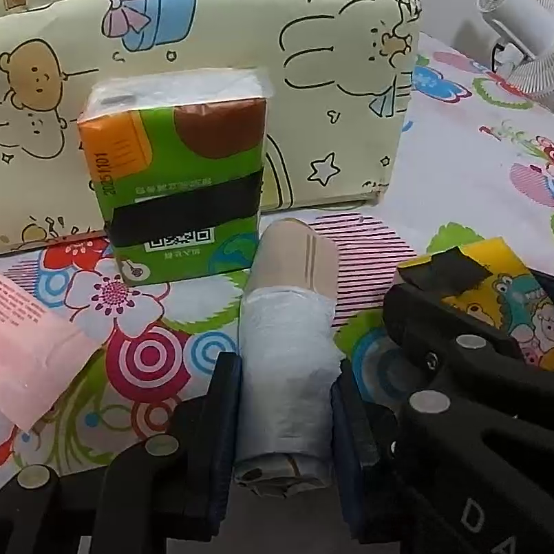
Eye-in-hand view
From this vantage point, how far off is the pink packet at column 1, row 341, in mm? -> Somewhere near 116mm.
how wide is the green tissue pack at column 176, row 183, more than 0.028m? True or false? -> true
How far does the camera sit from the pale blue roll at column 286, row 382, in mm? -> It's roughly 102mm from the lens.
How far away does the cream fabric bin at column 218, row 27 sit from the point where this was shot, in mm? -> Depth: 114mm.
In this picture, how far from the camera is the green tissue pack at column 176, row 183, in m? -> 0.119m.
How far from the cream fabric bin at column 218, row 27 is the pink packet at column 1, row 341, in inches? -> approx 4.8in
